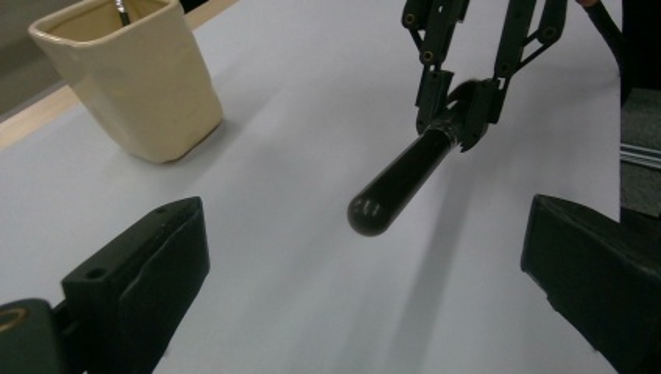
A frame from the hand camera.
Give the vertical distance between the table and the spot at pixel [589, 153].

0.0 cm.

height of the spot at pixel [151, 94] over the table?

6.7 cm.

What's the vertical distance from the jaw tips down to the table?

10.2 cm.

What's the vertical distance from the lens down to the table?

19.4 cm.

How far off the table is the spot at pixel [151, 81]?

7.5 cm.

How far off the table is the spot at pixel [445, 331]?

0.0 cm.

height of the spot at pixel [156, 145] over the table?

2.6 cm.

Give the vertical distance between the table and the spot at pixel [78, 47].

10.8 cm.

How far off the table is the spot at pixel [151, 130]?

4.1 cm.

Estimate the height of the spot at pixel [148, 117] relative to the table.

5.2 cm.

